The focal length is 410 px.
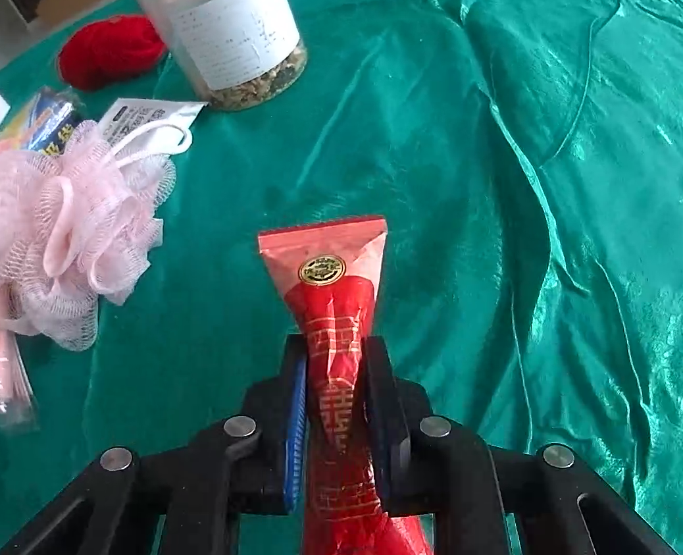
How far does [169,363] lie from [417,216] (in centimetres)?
12.9

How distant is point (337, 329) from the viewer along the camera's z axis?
0.111 meters

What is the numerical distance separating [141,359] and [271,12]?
193 mm

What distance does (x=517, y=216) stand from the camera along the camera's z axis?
0.530ft

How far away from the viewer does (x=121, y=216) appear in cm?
14.3

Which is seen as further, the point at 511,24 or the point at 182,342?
the point at 511,24

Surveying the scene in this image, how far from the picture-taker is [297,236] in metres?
0.131

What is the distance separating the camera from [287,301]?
0.124 metres

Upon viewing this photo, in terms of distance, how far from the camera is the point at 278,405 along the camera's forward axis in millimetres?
87

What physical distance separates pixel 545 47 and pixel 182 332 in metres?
0.266

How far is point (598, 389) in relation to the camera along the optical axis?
12.8 centimetres

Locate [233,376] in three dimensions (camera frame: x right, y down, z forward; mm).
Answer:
(-45, 42, 161)

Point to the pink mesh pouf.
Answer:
(72,228)

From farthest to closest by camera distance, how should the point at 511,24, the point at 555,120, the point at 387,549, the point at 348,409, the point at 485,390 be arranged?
the point at 511,24
the point at 555,120
the point at 485,390
the point at 348,409
the point at 387,549

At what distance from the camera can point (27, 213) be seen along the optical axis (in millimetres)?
128

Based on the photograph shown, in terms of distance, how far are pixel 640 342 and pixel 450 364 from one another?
81mm

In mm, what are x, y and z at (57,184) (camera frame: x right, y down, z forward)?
(-113, -35, 130)

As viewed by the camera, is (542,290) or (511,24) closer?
(542,290)

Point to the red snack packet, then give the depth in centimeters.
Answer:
(346, 399), 10.1 centimeters
